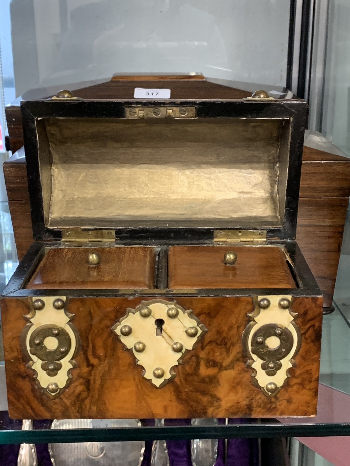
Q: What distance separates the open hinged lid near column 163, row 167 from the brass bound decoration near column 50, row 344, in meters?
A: 0.19 meters
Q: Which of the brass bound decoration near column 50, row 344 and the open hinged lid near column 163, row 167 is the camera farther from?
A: The open hinged lid.
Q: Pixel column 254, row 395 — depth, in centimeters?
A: Maybe 47 centimeters.
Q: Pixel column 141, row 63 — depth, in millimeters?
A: 693 millimeters, roughly.
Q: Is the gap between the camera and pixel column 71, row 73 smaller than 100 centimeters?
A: yes
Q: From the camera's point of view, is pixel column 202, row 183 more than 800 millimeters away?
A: no
